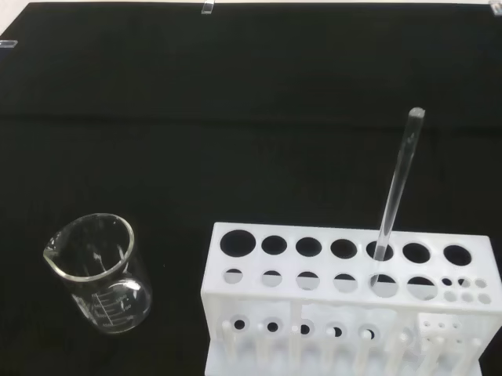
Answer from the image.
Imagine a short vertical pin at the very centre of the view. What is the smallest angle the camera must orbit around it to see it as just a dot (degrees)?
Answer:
43 deg.
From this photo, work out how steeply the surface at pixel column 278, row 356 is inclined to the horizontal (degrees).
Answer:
7 deg.
